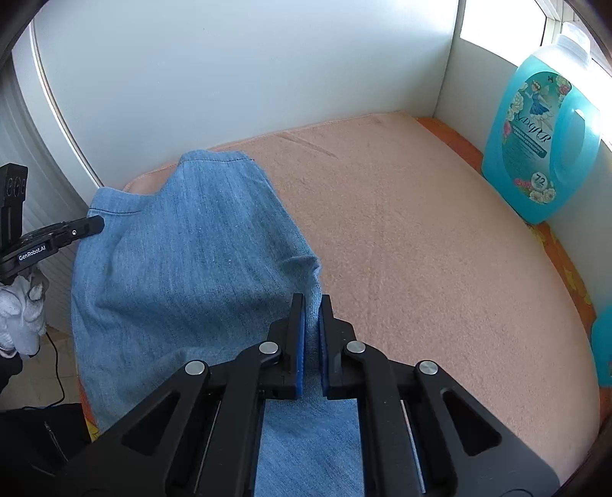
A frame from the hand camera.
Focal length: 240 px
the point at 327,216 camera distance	19.9 centimeters
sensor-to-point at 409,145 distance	27.3 centimeters
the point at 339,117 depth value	32.6 centimeters
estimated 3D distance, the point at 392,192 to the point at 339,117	18.3 centimeters
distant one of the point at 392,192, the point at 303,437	the point at 392,192
